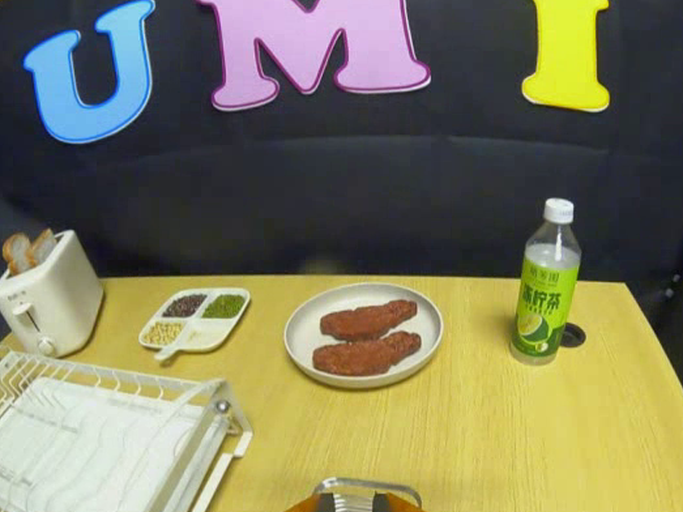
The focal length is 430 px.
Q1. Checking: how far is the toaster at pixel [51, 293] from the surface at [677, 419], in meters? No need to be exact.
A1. 0.83 m

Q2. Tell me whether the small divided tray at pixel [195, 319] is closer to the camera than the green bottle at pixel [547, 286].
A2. No

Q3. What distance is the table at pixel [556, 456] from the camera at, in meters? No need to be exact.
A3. 0.32 m

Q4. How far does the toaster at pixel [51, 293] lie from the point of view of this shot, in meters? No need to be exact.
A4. 0.53 m

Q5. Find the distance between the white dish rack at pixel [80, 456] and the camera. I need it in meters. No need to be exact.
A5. 0.36 m

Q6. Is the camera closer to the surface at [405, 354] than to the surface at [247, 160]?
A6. Yes

